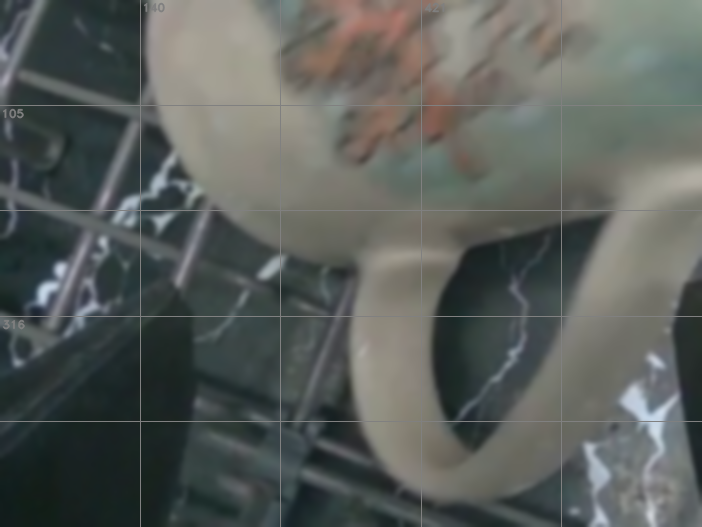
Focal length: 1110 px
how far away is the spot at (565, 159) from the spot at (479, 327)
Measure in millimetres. 189mm
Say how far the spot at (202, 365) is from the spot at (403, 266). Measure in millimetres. 163mm
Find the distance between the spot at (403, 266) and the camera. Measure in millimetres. 159mm
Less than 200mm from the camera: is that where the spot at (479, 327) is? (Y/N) N
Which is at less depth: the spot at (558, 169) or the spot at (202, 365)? The spot at (558, 169)
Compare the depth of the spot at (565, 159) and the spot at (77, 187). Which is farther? The spot at (77, 187)
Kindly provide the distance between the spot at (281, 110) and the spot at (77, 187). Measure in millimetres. 189mm
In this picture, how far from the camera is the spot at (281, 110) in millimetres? 148mm
